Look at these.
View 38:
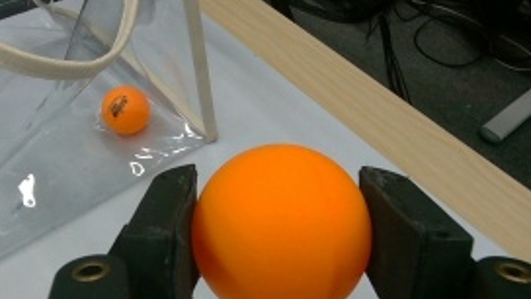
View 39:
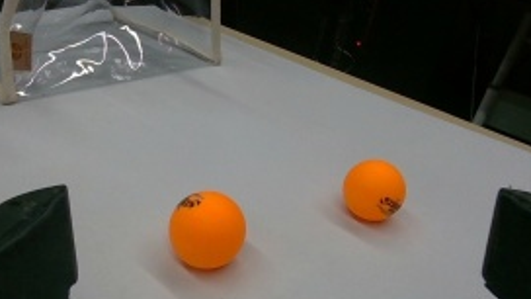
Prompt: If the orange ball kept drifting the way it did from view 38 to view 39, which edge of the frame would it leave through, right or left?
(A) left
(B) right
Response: (B)

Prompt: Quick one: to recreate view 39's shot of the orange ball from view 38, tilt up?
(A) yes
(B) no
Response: (A)

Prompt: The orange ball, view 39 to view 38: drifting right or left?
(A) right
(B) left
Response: (B)

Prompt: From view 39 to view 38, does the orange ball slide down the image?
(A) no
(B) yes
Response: (A)

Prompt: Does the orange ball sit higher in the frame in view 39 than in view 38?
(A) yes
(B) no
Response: (B)

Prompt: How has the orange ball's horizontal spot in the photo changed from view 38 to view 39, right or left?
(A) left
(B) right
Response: (B)

